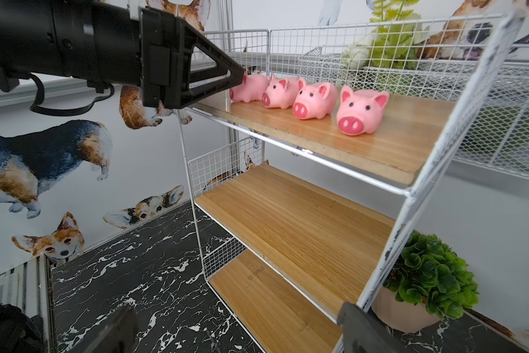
Looking at the potted plant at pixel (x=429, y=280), would the pink pig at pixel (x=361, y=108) have to come closer to the camera or go farther from it to end up there? farther
To bring the pink pig over to the potted plant, does the robot need to move it down or up in the image? down
In this wrist photo, which way must the pink pig be shifted sideways to sit at the horizontal centre? left
Which lateral side of the potted plant, as seen in the photo, are the fingertips on? left
